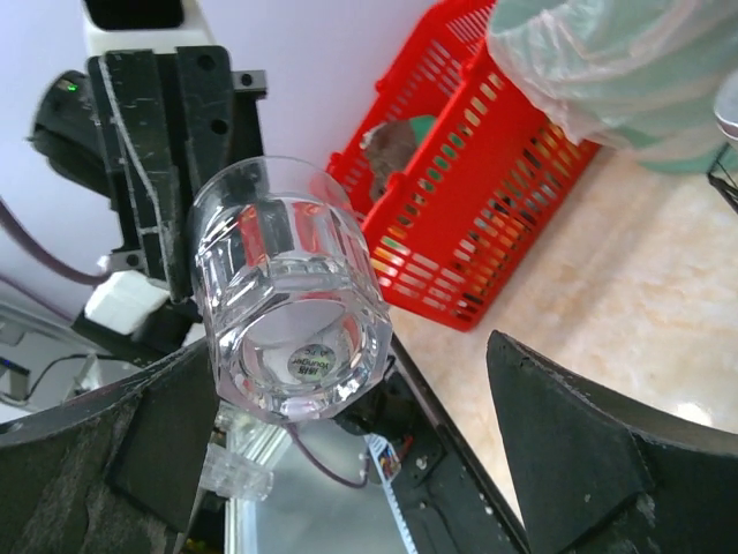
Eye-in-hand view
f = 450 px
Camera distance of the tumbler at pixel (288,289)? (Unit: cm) 10.7 cm
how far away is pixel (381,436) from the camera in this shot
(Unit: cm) 71.1 cm
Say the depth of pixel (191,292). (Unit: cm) 14.6 cm
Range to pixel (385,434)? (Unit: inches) 25.2 in
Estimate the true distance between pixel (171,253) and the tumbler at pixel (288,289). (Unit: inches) 2.4 in
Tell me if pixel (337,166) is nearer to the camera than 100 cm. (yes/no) Yes
